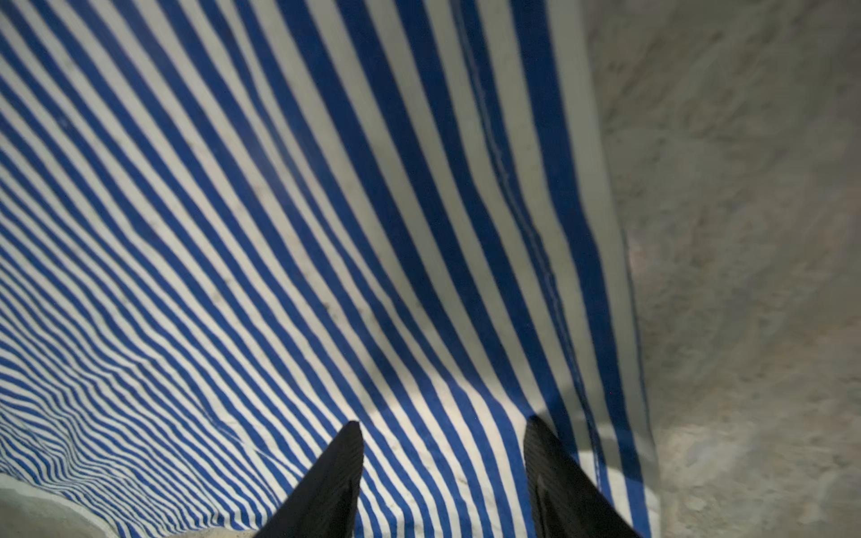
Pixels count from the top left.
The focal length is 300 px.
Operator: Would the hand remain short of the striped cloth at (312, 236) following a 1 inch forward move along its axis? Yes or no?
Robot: no
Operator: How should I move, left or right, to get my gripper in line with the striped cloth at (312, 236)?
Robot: left
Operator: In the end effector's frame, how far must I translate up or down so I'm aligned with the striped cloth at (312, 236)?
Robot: 5.8 cm up
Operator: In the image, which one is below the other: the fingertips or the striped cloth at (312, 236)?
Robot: the fingertips
